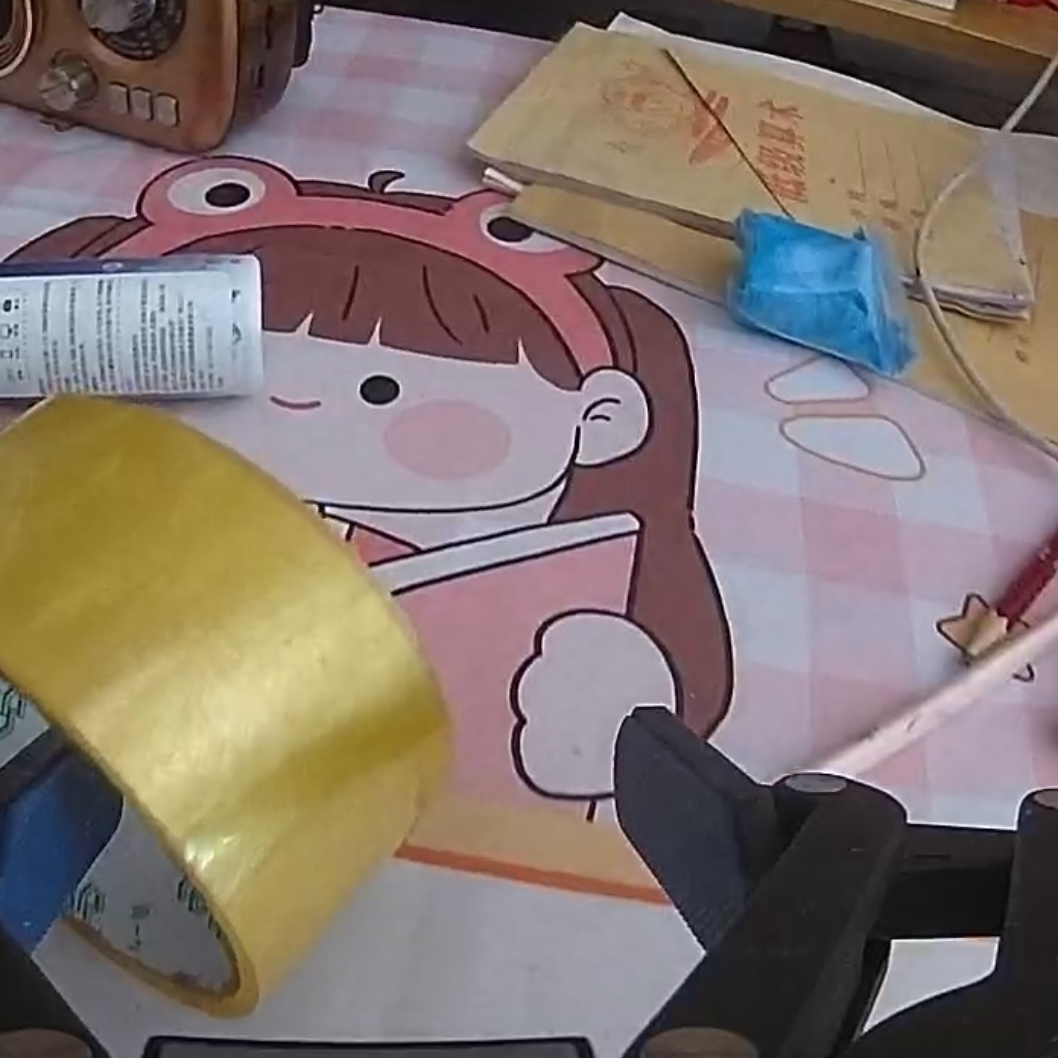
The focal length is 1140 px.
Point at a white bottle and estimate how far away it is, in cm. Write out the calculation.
Pixel: (114, 323)
Endpoints: (20, 265), (25, 397)
Apparent span = √((25 - 20)² + (397 - 265)²) = 132 px
True span ≈ 3.0 cm
Distance from the camera = focal length · true span / apparent span = 1140 · 3.0 / 132 = 25.9 cm
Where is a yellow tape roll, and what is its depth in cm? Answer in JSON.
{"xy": [105, 576], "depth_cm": 12.9}
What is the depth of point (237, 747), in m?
0.124
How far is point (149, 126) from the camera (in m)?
0.353
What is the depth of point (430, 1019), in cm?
16.7
